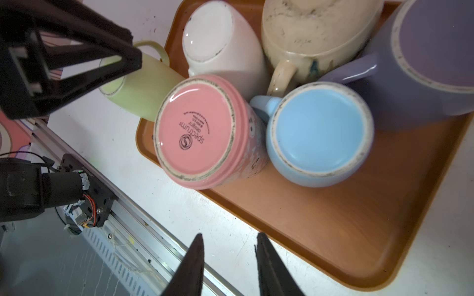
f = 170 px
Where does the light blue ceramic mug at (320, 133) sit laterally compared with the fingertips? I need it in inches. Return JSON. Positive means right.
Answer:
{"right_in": 2.4}
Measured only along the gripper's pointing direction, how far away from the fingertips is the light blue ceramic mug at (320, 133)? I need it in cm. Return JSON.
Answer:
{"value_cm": 4.1}
